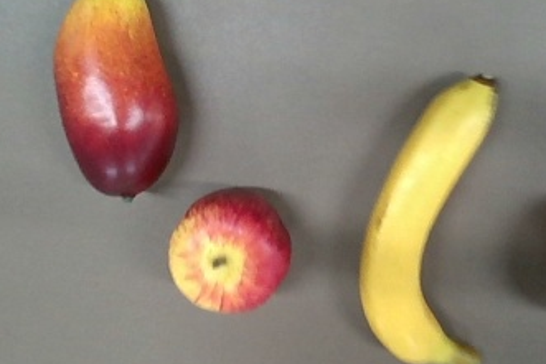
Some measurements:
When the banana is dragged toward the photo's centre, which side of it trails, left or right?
right
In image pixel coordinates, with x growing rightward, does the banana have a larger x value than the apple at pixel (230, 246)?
yes
